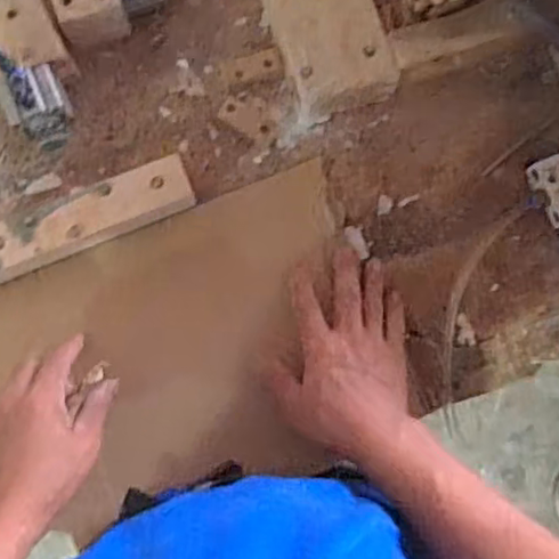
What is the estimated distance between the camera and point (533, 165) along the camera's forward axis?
701 millimetres

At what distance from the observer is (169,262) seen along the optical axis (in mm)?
684

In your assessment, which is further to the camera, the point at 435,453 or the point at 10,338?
the point at 10,338

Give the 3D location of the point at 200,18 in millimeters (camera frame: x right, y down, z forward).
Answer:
(-86, -282, 722)

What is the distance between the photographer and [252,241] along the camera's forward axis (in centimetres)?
68.1

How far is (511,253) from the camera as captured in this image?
695mm

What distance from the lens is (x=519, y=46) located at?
0.685 meters

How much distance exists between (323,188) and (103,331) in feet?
0.825

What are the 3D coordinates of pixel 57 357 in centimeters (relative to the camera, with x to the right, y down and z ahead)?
(-18.7, 6.2, 61.6)

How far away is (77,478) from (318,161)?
355mm

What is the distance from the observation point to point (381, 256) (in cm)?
69.7

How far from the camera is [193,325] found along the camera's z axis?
0.680 m

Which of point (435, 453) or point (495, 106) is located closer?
point (435, 453)

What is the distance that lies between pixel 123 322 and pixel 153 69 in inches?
10.30

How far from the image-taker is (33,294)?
2.232 ft

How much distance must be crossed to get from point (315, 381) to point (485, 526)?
0.174m

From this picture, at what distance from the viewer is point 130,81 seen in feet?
2.326

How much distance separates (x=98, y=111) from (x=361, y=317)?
1.097 feet

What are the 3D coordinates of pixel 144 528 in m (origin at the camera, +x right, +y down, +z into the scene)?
(-0.086, 0.154, 0.486)

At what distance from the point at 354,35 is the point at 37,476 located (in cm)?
46.9
